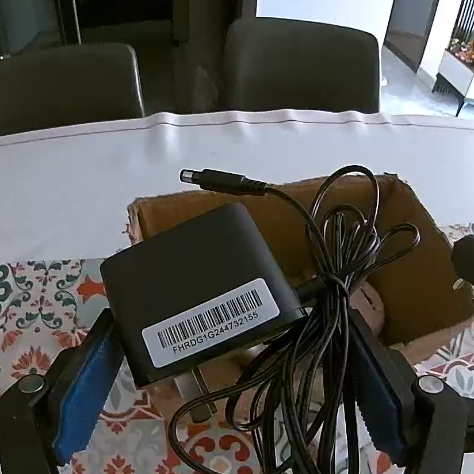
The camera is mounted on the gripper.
Of the two sideways gaps around the cardboard box seen at (424, 305), is the gap to the left border the larger one?
yes
Dragging the cardboard box seen at (424, 305) to the left in the image: toward the centre or away from the centre?
toward the centre
